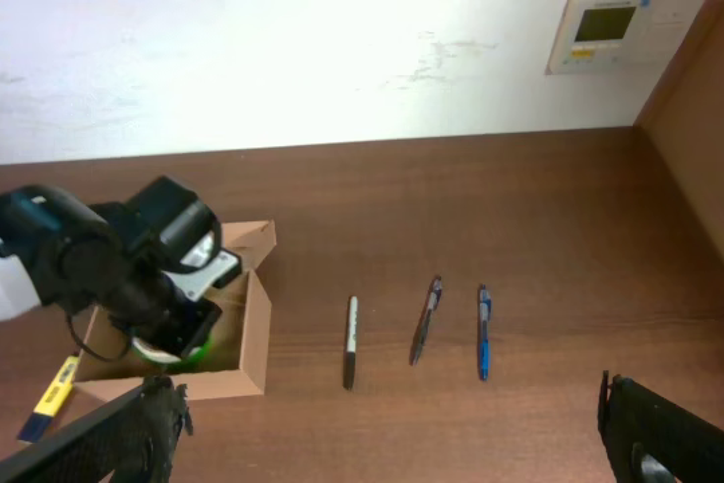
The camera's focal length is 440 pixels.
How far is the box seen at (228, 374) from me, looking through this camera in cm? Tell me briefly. 48.3cm.
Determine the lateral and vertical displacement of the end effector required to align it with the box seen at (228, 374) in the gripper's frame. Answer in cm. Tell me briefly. Go 18.5cm left and 26.6cm down.
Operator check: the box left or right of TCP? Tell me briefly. The answer is left.
